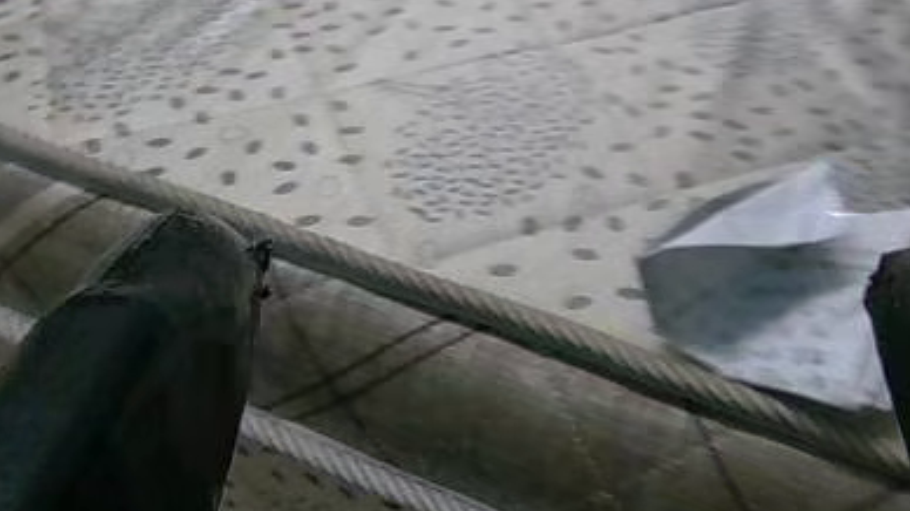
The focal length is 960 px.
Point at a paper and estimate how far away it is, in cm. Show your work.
Location: (756, 289)
Endpoints: (751, 380), (808, 167)
Apparent span = √((808 − 751)² + (380 − 167)²) = 220 px
Real span ≈ 6.6 cm
Depth = focal length × real span ÷ apparent span = 960 × 6.6 ÷ 220 = 28.8 cm
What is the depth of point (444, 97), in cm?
38.1
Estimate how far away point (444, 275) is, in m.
0.32
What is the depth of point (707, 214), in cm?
28.7
